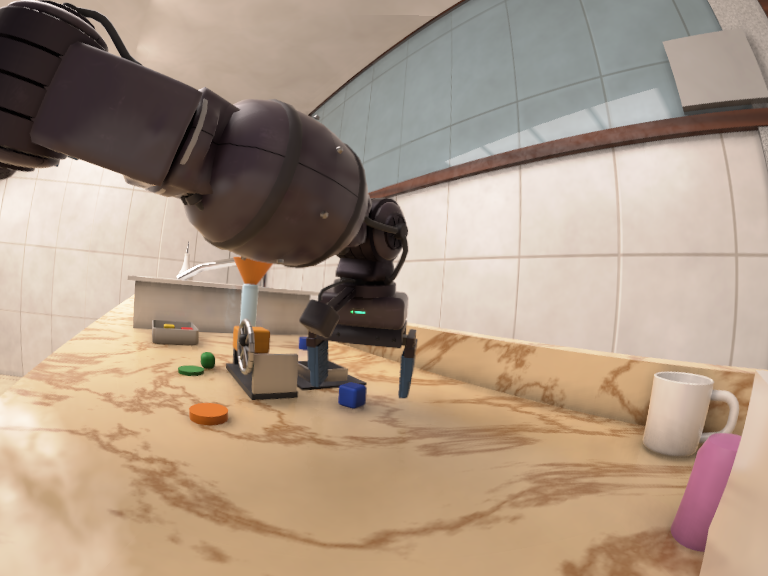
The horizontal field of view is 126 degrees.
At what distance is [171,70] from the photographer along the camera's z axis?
6.168 ft

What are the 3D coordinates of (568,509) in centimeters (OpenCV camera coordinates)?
(12.5, 15.0, 17.9)

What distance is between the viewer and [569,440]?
0.302 metres

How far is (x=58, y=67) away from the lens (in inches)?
3.91

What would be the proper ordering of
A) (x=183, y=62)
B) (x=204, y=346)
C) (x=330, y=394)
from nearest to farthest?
1. (x=330, y=394)
2. (x=204, y=346)
3. (x=183, y=62)

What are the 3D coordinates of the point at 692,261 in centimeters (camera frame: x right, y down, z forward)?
(79.0, -6.8, 64.3)

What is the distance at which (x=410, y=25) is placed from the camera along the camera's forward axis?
5.129 feet

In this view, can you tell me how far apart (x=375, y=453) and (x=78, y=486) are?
0.233m

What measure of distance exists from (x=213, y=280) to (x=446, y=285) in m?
2.521

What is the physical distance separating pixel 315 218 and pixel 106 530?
237 mm

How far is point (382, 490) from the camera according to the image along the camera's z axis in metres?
0.214

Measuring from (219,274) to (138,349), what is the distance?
281.8 cm

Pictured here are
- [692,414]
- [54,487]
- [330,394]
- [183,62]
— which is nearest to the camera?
[54,487]

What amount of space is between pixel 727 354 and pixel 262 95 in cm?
310.1

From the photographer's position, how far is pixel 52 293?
2.085m

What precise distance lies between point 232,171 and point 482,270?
3.695ft

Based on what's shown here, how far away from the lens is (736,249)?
21.21 inches

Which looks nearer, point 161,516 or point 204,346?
point 161,516

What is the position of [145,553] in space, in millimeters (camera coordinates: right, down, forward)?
(-116, 129, 105)

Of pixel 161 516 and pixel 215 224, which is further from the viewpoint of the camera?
pixel 215 224

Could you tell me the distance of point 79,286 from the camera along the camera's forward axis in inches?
88.79

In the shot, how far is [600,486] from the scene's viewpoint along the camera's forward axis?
203 millimetres
